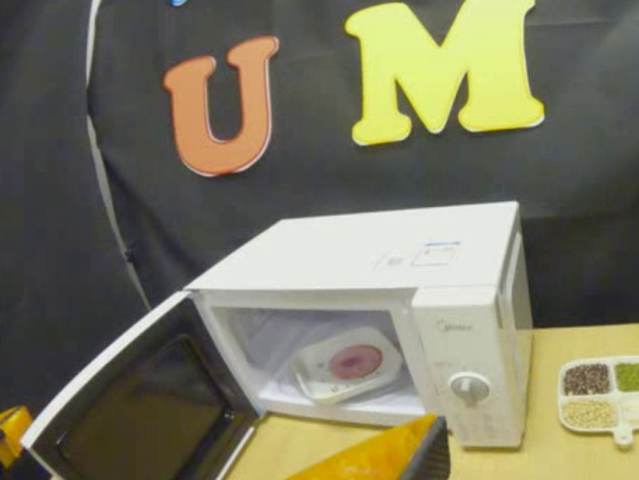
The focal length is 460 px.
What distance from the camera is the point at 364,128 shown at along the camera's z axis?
33.72 inches

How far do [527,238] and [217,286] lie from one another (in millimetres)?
541

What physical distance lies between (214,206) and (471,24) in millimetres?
688

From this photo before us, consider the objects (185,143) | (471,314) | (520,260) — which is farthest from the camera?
(185,143)

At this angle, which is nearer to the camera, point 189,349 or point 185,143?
point 189,349

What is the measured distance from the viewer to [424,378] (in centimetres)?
48.9

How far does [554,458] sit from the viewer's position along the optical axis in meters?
0.407

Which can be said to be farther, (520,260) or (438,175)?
(438,175)

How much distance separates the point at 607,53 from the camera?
1.883ft

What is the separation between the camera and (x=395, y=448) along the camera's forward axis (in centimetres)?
12.1

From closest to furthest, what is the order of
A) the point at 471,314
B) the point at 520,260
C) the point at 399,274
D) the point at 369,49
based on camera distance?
the point at 471,314
the point at 399,274
the point at 520,260
the point at 369,49

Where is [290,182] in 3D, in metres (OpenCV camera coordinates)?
(-0.067, -0.132, 0.945)

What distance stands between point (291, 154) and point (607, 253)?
66.4 centimetres

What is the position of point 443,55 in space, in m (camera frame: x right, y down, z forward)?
(0.194, -0.381, 0.736)

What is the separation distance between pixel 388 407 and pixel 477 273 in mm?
251

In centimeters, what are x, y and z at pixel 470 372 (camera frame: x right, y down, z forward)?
(14.3, 15.2, 41.3)

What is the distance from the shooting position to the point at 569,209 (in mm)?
685

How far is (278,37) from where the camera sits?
864mm

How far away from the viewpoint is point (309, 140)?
0.909m

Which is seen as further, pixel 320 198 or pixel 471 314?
pixel 320 198

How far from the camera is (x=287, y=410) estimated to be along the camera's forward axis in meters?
0.640

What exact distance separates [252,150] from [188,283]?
390 millimetres

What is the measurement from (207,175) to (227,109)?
16.8cm
